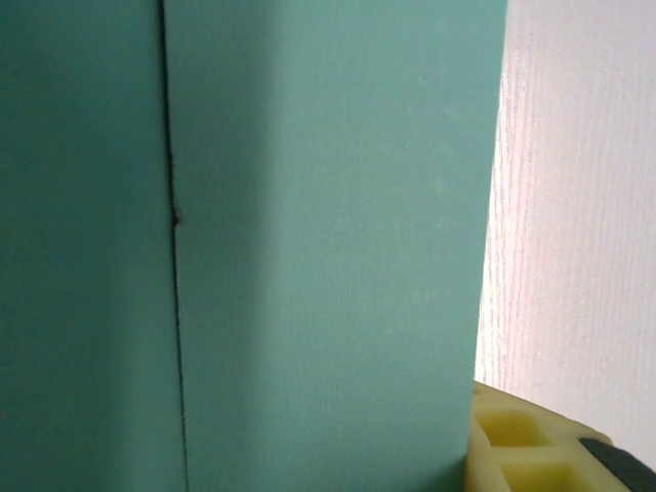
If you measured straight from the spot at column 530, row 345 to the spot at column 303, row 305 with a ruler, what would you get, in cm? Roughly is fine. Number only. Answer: 17
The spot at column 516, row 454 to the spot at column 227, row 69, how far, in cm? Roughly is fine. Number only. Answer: 6
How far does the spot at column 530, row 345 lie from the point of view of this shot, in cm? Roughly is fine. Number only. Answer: 18
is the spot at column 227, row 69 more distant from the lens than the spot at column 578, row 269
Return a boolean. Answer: False
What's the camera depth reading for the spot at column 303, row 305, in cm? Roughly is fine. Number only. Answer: 5
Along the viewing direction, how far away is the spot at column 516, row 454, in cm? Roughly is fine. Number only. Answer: 6
